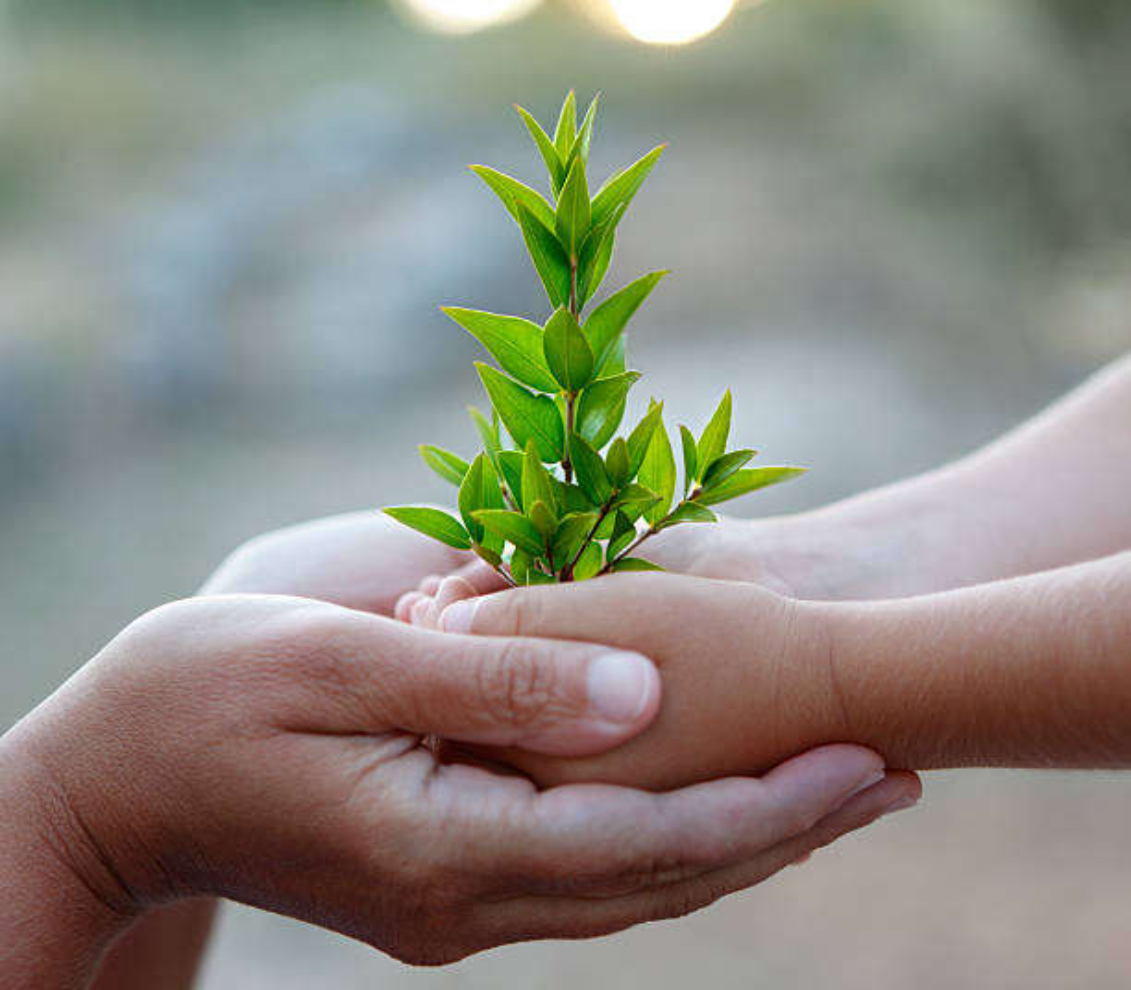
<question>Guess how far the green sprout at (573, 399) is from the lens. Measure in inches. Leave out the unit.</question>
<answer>15.0</answer>
